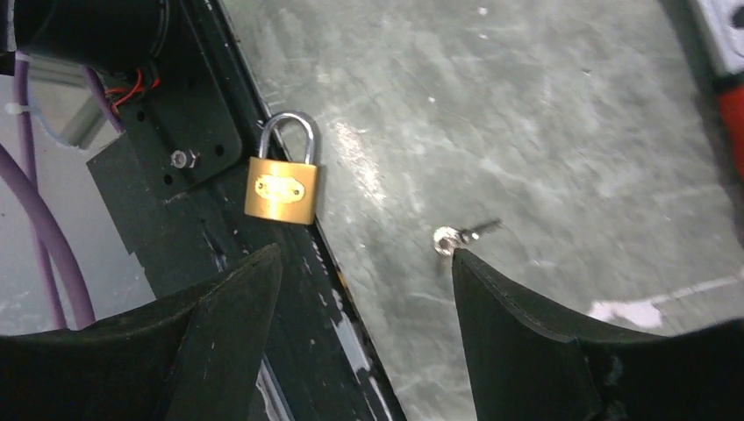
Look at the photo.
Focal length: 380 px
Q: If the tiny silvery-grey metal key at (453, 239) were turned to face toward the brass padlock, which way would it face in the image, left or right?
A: Left
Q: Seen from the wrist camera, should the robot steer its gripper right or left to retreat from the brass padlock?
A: Right
